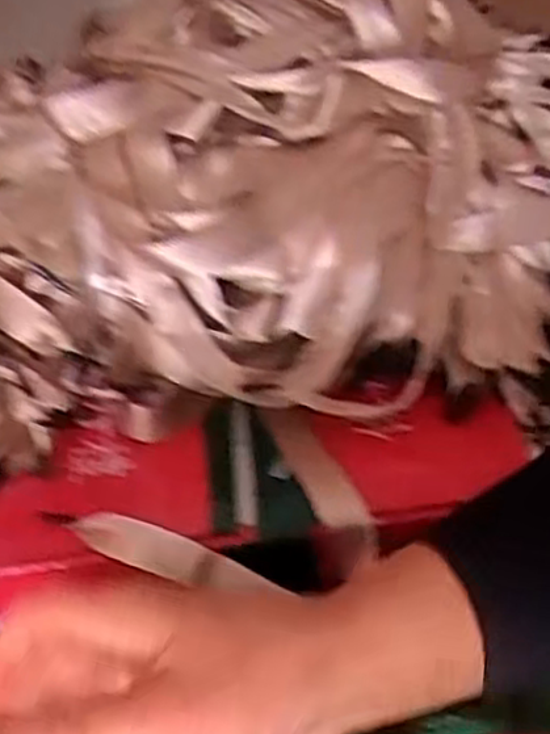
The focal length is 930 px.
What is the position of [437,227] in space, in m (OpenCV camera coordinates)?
(0.083, -0.070, 0.496)

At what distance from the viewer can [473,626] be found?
0.977 feet

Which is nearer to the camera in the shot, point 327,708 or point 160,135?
point 327,708

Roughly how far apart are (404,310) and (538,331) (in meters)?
0.067

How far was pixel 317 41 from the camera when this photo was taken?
500 mm

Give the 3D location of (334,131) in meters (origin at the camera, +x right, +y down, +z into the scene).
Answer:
(0.029, -0.114, 0.485)

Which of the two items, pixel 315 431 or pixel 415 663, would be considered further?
pixel 315 431

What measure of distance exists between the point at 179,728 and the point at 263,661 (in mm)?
32

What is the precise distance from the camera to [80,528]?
0.426 m

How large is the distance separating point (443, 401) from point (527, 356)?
0.048 meters

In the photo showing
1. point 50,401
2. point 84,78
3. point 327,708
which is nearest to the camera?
point 327,708

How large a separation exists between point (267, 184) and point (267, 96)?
0.053m

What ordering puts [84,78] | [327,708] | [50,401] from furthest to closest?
[84,78] → [50,401] → [327,708]

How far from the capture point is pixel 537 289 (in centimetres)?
49.8

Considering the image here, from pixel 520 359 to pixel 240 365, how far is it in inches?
5.45

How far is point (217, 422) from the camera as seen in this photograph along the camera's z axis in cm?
47.4

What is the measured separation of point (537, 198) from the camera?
18.95 inches

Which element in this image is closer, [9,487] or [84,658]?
[84,658]

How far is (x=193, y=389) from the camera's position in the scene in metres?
0.476

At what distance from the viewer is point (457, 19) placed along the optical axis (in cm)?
51.0

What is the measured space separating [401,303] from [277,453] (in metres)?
0.098

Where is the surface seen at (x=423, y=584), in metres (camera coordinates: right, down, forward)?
(0.048, 0.070, 0.295)

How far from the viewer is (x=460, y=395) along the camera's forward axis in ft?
1.532
